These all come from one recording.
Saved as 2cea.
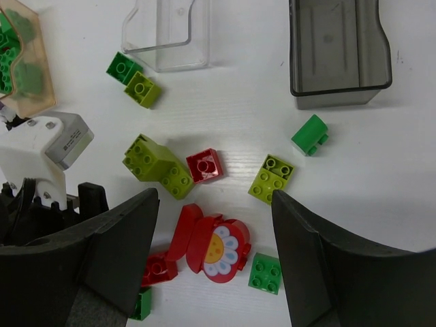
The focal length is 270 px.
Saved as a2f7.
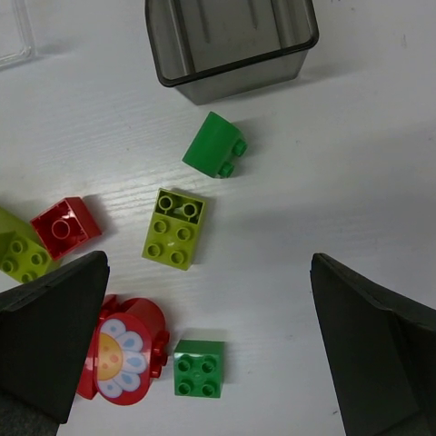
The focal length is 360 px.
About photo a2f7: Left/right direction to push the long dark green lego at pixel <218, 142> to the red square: left.
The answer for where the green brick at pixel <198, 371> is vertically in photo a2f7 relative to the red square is down.
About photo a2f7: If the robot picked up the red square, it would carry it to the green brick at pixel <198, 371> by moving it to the right in the frame.
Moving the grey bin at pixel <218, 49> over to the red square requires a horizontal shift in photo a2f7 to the left.
